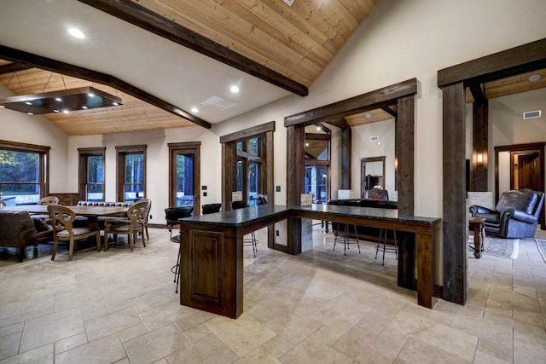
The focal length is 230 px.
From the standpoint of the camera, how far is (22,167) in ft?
21.1

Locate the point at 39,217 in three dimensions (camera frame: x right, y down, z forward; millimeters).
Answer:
(-4330, 665, 4305)

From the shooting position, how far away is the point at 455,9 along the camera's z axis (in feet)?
8.03

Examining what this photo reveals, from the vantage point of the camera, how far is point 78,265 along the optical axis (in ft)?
11.6

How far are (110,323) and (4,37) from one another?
365 centimetres

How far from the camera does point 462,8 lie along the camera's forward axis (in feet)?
7.88

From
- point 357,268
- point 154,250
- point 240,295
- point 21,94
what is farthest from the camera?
point 21,94

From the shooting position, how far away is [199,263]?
2264 millimetres

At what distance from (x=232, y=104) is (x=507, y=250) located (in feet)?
19.2

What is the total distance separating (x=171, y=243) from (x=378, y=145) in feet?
23.9

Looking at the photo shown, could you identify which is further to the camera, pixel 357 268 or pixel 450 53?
pixel 357 268

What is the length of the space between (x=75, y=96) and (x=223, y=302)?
4.22 meters

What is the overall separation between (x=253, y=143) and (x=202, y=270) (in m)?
7.25

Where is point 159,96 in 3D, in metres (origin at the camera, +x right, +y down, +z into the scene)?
(-2.29, -1.73, 4.70)

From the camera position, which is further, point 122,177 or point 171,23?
point 122,177

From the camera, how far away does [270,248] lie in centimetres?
446

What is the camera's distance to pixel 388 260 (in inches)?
147

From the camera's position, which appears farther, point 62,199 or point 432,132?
point 62,199

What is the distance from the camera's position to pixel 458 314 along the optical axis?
7.20 ft

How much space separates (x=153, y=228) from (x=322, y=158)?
6320mm

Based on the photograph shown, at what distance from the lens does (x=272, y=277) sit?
3.09 m

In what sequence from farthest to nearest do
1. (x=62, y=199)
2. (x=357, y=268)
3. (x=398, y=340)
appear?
(x=62, y=199) → (x=357, y=268) → (x=398, y=340)

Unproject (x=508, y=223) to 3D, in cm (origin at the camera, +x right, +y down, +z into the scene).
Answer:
(501, 89, 495)
